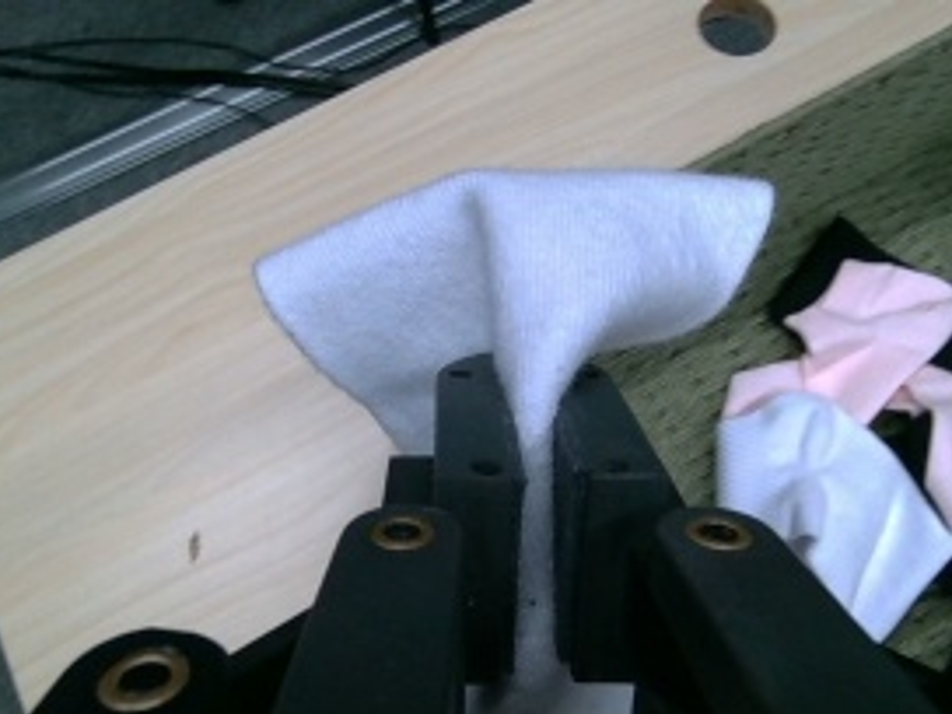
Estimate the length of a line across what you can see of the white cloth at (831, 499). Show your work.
True size: about 11.3 cm
Edge pixels: (738, 417), (927, 584)
Apparent size = sqrt((927 - 738)^2 + (584 - 417)^2) = 252 px
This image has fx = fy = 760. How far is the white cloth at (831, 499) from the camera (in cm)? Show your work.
Distance = focal length * true size / apparent size = 760 * 11.3 / 252 = 34.1 cm
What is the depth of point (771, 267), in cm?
42.9
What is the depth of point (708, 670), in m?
0.064
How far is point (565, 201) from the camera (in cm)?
11.2
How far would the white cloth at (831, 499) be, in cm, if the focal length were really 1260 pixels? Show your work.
Distance = focal length * true size / apparent size = 1260 * 11.3 / 252 = 56.5 cm
